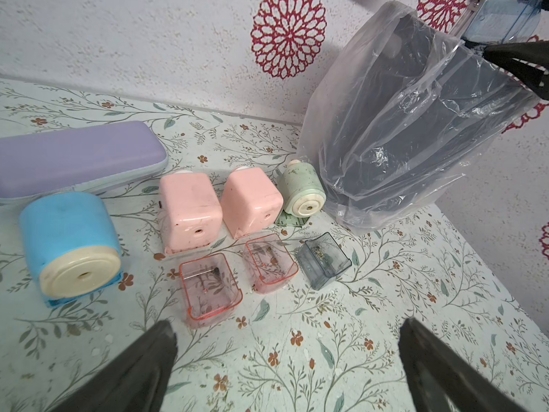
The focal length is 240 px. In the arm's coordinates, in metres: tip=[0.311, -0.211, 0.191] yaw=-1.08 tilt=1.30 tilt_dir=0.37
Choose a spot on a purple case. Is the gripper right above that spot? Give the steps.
Purple case: pixel (94, 158)
Going straight down, the gripper lands at: (213, 402)
Offset right in the image ~ -0.183 m
Offset up in the image ~ 0.188 m
Image right, in the arm's axes = (cos(yaw), sin(yaw)) = (cos(-1.08), sin(-1.08)) = (0.471, -0.882)
Image up, in the arm's axes = (-sin(yaw), cos(yaw)) = (0.882, 0.471)
Move = offset right * image right + offset up * image up = -0.183 * (0.471, -0.882) + 0.188 * (0.882, 0.471) = (0.080, 0.250) m
Goal = tip + move = (0.311, -0.211) + (0.080, 0.250) = (0.391, 0.039) m
Distance to move = sqrt(0.080**2 + 0.250**2) = 0.262 m
Lined up (within 0.02 m)? 0.262 >= 0.02, so no
